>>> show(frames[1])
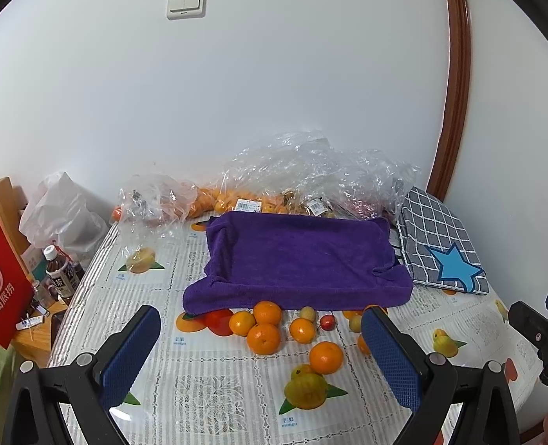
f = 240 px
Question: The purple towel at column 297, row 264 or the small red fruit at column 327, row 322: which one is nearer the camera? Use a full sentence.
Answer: Between the purple towel at column 297, row 264 and the small red fruit at column 327, row 322, the one more in the foreground is the small red fruit.

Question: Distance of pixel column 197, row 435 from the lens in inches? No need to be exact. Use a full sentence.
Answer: The range from the camera to pixel column 197, row 435 is 7 in.

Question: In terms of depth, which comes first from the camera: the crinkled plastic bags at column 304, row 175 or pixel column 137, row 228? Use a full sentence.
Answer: Looking at the crinkled plastic bags at column 304, row 175 and pixel column 137, row 228, what sits nearer the lens is pixel column 137, row 228.

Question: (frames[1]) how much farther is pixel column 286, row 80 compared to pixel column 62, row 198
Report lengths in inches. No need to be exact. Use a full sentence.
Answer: Along the depth axis, pixel column 286, row 80 lies beyond pixel column 62, row 198 by 5 in.

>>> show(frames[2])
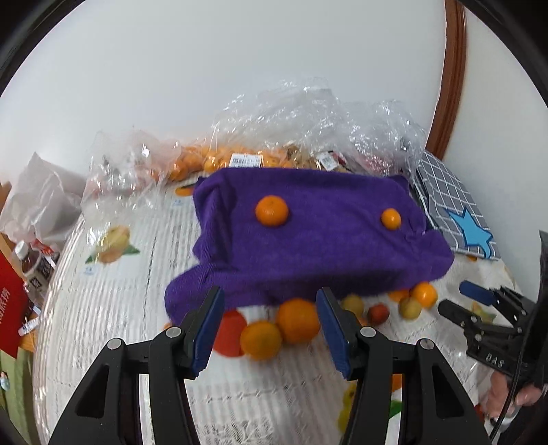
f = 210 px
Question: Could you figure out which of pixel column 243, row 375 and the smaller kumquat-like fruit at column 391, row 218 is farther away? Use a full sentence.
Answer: When pixel column 243, row 375 and the smaller kumquat-like fruit at column 391, row 218 are compared by camera distance, the farther is the smaller kumquat-like fruit at column 391, row 218.

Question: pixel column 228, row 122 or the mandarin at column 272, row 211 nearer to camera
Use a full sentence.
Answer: Comparing pixel column 228, row 122 and the mandarin at column 272, row 211, the smaller distance from the camera belongs to the mandarin at column 272, row 211.

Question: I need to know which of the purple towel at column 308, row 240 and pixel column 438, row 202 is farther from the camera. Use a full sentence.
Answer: Seen from the camera, of the purple towel at column 308, row 240 and pixel column 438, row 202 the further one is pixel column 438, row 202.

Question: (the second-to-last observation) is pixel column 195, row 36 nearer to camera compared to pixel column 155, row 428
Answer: no

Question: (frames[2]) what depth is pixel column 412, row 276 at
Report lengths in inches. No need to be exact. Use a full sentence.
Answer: Looking through the camera, pixel column 412, row 276 is about 8 in away.

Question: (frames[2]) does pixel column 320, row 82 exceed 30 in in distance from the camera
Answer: no

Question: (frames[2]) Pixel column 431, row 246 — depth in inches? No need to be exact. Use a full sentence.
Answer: Pixel column 431, row 246 appears at a camera distance of 10 in.

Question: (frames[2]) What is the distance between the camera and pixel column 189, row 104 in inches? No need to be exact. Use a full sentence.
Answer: Pixel column 189, row 104 lies at roughly 14 in from the camera.

